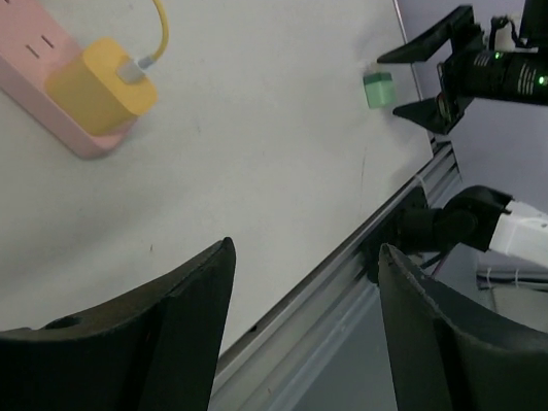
Does dragging the pink power strip rightward take it away from the middle of the image? no
Does a leftward nudge carry the pink power strip toward the centre or away from the centre of the image? away from the centre
